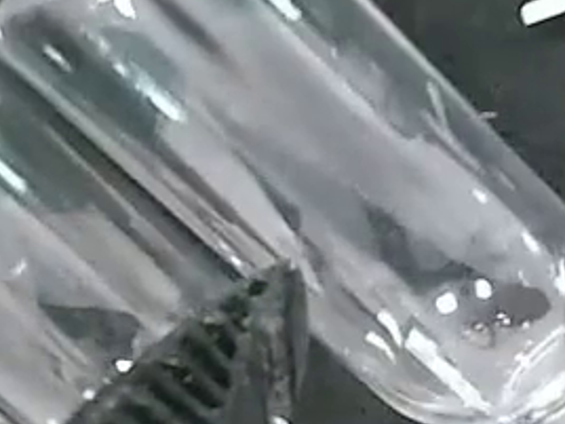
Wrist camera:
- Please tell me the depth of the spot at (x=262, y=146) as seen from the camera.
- 0.146 metres
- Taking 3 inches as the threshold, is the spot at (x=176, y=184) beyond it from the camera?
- Yes
